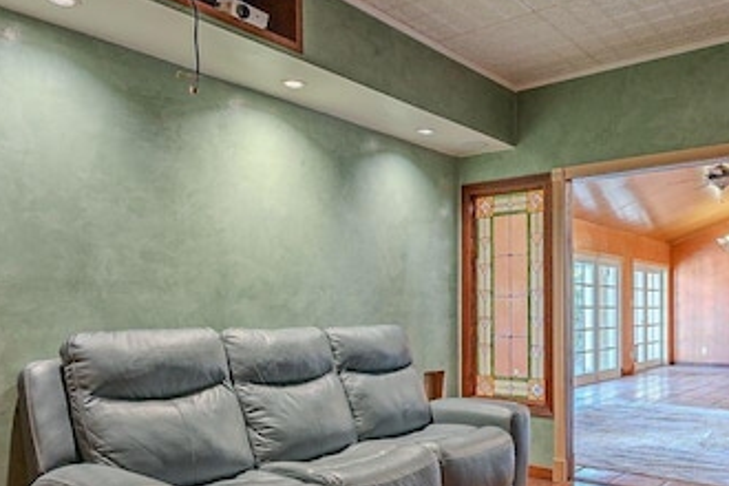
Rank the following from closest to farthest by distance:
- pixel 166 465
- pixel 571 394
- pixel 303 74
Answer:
pixel 166 465 < pixel 303 74 < pixel 571 394

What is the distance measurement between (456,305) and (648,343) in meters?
8.58

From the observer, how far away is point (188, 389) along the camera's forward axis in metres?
2.76

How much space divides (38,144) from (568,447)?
3401 mm

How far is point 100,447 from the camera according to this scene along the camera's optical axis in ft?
7.96

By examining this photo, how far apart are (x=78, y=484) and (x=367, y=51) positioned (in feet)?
7.82

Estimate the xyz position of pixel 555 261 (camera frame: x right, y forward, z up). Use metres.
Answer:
(1.33, 4.10, -0.13)

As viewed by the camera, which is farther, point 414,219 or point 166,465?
point 414,219

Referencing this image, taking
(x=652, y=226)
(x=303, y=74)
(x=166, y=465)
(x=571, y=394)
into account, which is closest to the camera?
(x=166, y=465)

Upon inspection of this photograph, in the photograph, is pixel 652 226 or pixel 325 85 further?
pixel 652 226

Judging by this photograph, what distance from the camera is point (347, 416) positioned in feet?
10.3

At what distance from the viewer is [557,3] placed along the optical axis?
3.24 meters

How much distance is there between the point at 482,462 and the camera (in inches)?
115

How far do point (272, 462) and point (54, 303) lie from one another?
1103mm

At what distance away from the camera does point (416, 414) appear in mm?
3403

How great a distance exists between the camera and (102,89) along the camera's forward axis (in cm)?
300

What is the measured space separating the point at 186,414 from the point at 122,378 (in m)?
0.28

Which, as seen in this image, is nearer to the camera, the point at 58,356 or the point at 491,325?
the point at 58,356

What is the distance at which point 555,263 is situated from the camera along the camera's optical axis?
410cm

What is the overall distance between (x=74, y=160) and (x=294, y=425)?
4.79 ft

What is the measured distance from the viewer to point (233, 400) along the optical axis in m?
2.84

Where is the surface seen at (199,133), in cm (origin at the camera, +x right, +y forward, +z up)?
(-76, 329, 52)

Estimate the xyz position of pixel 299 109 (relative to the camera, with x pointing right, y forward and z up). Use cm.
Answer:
(-33, 372, 74)
